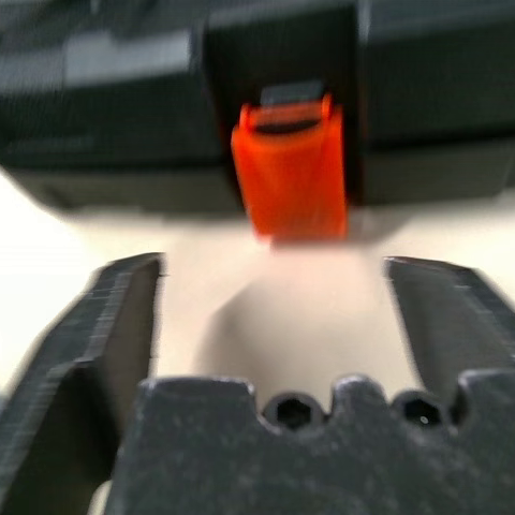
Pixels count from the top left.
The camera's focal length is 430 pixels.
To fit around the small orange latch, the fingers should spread 2.7 cm.
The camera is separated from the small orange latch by 9.9 cm.
